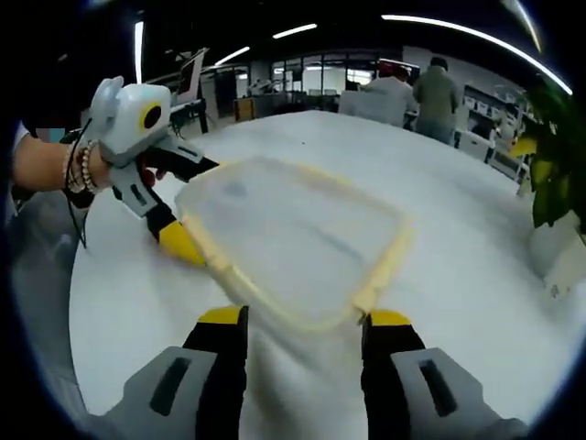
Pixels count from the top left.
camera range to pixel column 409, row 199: 0.260m.
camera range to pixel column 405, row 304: 0.136m.
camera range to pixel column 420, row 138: 0.618m.
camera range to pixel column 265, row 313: 0.136m.
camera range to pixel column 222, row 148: 0.469m.
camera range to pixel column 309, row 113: 0.963m.
